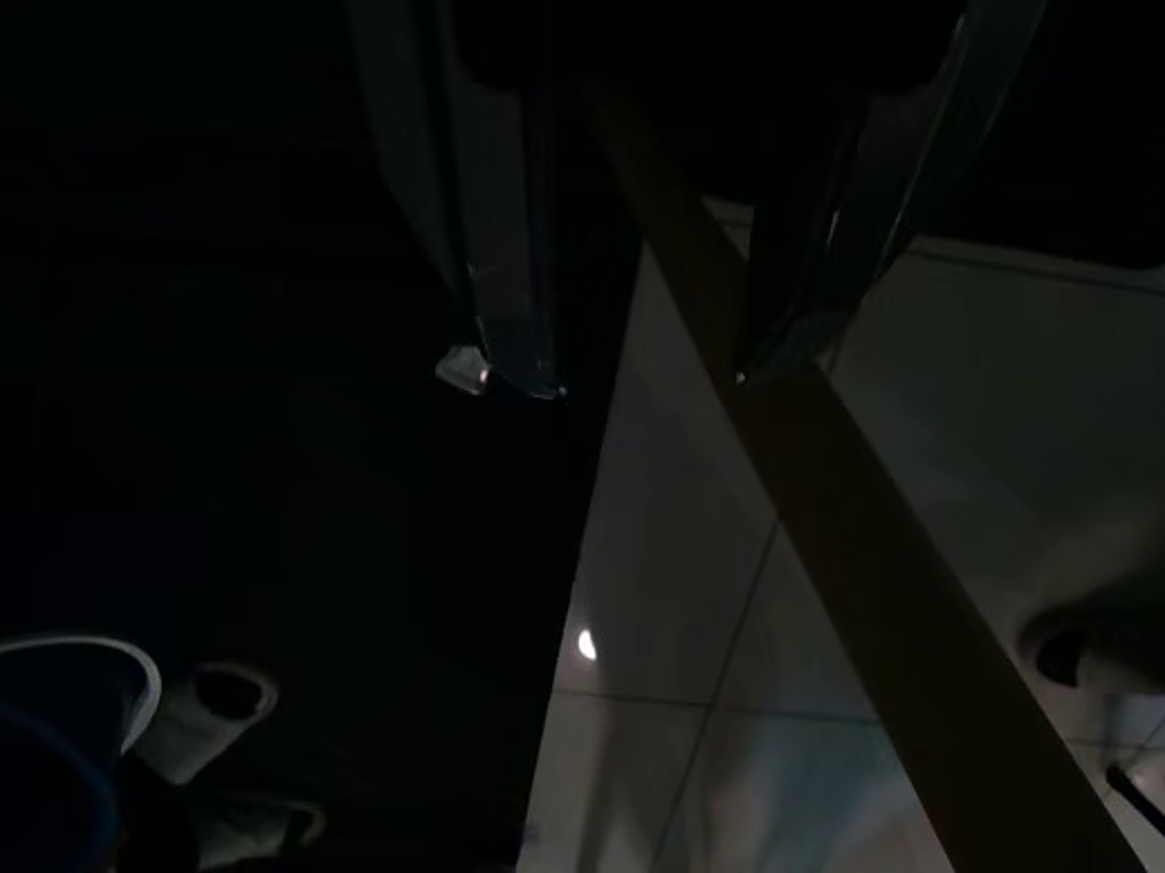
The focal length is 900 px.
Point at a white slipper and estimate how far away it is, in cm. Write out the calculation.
Location: (207, 708)
Edges: (146, 761), (255, 671)
Span in the image = √((255 - 146)² + (761 - 671)²) = 141 px
Physical span ≈ 15.8 cm
Distance = focal length · physical span / span in the image = 900 · 15.8 / 141 = 100.9 cm
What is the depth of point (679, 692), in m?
1.041
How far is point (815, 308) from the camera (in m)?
0.090
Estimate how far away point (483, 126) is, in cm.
7.0
